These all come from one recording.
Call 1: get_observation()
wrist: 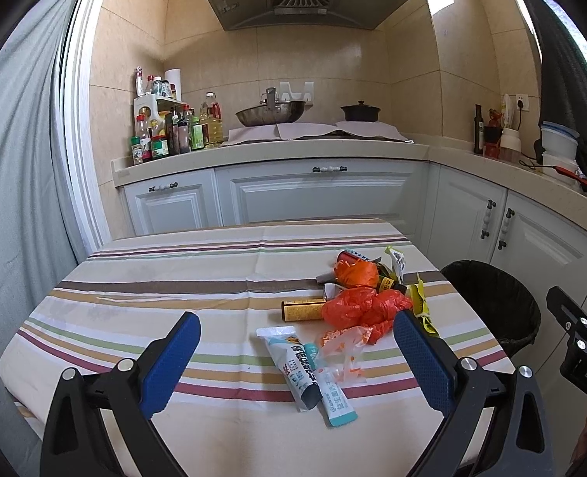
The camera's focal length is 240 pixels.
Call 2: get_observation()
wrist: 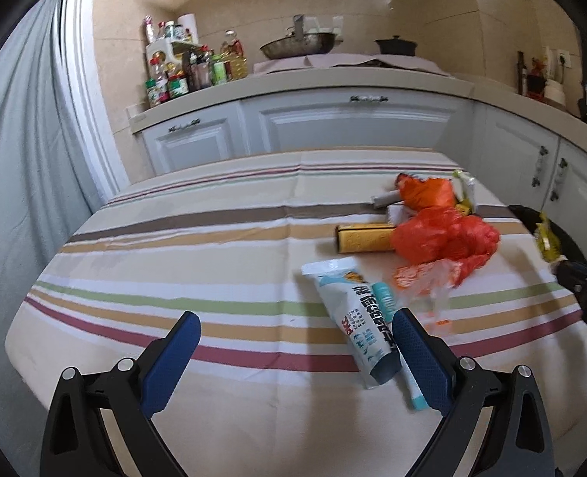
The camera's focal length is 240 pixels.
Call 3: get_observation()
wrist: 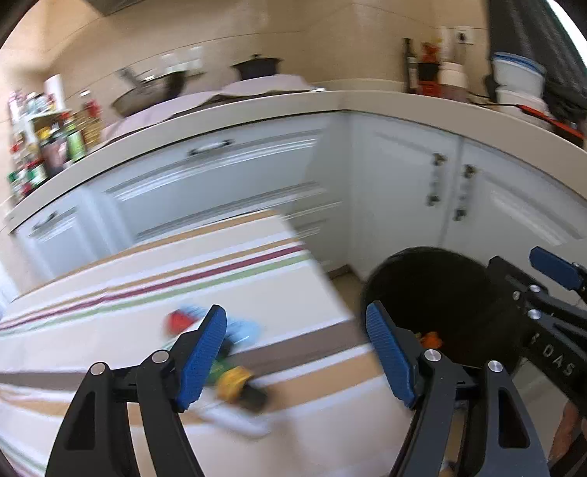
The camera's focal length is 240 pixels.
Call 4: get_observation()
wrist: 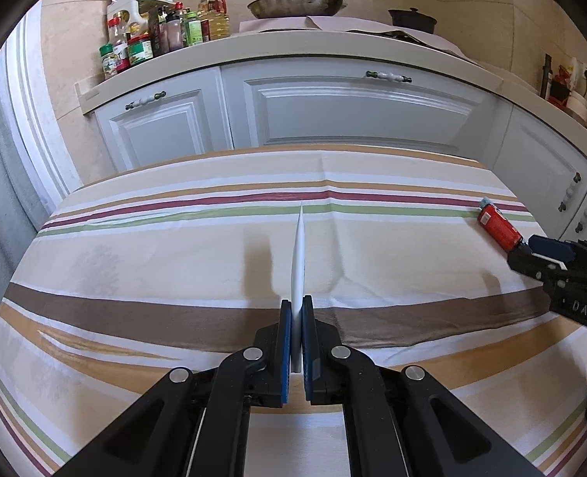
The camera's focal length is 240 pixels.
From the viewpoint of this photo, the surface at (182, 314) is 14.2 centimetres away.
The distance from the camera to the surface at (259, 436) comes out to 8.9 centimetres.
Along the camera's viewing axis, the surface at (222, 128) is 54.0 centimetres out.
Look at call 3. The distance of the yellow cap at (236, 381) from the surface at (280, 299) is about 10.3 centimetres.
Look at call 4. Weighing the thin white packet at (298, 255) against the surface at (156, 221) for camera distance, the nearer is the thin white packet at (298, 255).
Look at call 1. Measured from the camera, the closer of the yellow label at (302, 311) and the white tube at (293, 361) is the white tube.
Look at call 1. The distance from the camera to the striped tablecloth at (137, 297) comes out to 31.0 centimetres.
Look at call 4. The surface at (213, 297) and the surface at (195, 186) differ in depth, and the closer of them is the surface at (213, 297).
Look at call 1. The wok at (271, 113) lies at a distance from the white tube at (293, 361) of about 92.4 centimetres.
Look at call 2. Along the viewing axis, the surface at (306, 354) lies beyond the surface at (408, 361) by 4.9 centimetres.
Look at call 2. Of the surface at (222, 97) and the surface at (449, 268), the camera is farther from the surface at (222, 97).
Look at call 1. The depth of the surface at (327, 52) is 105.3 centimetres.
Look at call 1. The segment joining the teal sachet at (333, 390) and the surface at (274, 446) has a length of 7.2 centimetres.
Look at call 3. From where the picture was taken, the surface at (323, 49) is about 78.6 centimetres away.
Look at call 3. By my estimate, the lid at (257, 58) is 68.4 centimetres from the camera.
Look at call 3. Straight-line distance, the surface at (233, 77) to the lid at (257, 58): 30.8 centimetres.
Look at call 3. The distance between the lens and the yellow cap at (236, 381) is 14.5 centimetres.
